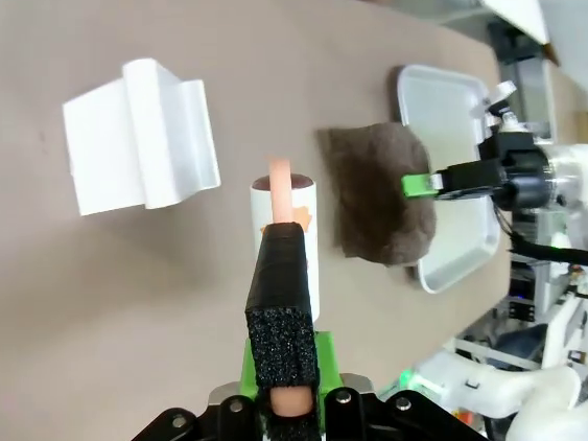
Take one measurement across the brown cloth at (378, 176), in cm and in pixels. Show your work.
Real span ≈ 15.6 cm
Endpoints: (371, 125), (391, 265)
Span in pixels = √((391 - 371)² + (265 - 125)²) = 141 px
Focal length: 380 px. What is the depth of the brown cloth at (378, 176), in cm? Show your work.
Depth = focal length × real span / span in pixels = 380 × 15.6 / 141 = 42.0 cm
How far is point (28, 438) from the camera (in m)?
0.281
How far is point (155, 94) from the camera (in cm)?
23.4
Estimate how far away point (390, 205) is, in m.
0.402
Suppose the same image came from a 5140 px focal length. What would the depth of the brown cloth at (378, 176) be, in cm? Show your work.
Depth = focal length × real span / span in pixels = 5140 × 15.6 / 141 = 568.7 cm
